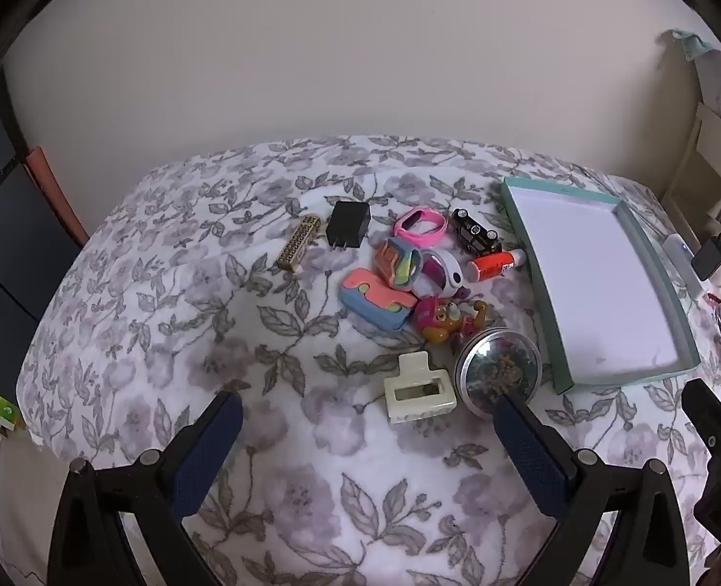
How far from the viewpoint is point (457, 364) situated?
199mm

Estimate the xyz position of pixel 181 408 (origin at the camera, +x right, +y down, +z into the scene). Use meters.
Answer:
(-0.175, 0.109, 0.235)

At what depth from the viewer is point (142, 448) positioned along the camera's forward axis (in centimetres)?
20.9

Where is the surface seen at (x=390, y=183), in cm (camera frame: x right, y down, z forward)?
(4.2, -15.6, 40.1)

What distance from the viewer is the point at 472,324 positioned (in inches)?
9.21

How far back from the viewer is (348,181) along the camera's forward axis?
1.312 ft

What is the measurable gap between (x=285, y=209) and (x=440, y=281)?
23.6cm

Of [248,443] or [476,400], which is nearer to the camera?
[476,400]

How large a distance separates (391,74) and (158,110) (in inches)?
22.56

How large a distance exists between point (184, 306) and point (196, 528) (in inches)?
9.65

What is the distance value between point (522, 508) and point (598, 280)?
26.4 centimetres

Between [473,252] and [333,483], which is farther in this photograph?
[473,252]

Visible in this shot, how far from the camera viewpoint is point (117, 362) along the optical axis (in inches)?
10.71

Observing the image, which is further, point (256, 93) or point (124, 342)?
point (256, 93)

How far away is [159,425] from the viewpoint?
0.224m

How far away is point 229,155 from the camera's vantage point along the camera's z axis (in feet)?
1.807

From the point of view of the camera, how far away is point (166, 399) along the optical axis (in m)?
0.241

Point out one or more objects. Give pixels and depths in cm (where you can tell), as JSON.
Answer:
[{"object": "black charger", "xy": [347, 224], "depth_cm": 32.2}, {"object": "pink watch band", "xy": [421, 226]}, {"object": "orange glue tube", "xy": [496, 265], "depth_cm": 27.2}, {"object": "shallow teal tray", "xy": [537, 248]}, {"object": "cream clip", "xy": [418, 389], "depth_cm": 21.4}, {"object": "round tin", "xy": [499, 367], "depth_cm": 19.2}]
